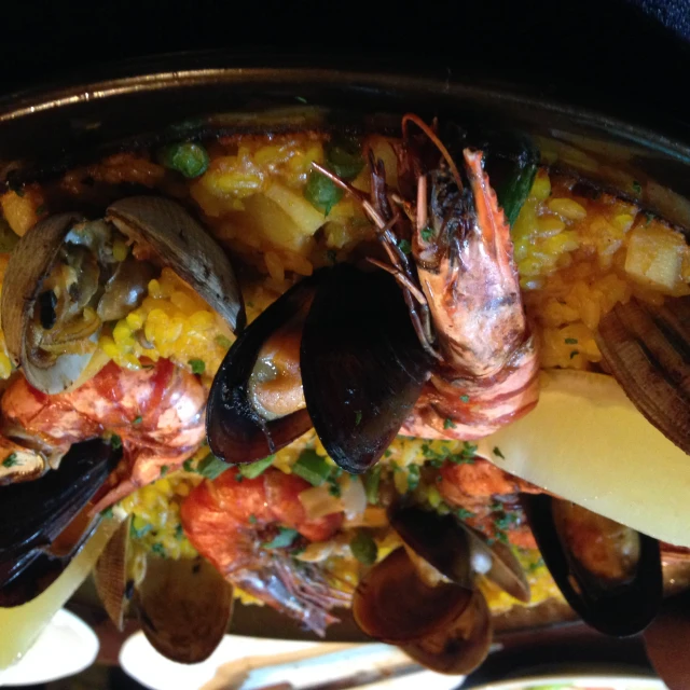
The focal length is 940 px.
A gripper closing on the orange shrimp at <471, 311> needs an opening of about 27 millimeters.
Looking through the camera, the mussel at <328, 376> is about 264 millimeters away.
